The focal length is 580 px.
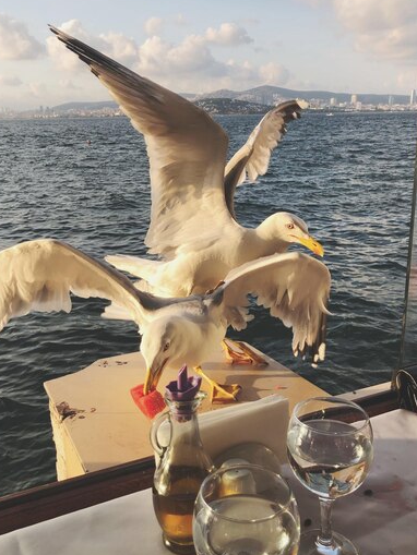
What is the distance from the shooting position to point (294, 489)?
893 mm

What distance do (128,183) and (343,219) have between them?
23.9ft

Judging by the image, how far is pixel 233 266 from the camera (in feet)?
9.66

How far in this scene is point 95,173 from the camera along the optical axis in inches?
731

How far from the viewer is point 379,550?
2.53 ft

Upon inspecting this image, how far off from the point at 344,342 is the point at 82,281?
344cm

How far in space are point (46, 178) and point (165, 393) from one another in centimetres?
1836

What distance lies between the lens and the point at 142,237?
9.46m

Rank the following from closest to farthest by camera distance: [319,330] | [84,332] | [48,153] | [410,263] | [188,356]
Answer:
1. [410,263]
2. [188,356]
3. [319,330]
4. [84,332]
5. [48,153]

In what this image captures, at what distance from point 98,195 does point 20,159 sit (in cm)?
1137

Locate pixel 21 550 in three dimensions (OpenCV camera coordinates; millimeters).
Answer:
(-247, 360, 763)

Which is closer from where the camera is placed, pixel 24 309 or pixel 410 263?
pixel 410 263

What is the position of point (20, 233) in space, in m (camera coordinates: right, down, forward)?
(-3.28, -0.76, 10.03)

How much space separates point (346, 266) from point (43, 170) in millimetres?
15156

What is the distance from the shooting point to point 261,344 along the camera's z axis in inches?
193

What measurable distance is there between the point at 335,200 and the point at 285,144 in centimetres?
1728

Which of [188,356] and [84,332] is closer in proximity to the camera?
[188,356]

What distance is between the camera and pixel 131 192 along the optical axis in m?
14.3

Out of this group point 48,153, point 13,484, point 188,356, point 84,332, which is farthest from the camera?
point 48,153

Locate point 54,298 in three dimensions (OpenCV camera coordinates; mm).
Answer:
(-574, 77, 2142)

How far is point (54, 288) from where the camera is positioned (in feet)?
7.00

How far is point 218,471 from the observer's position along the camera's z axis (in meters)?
0.68
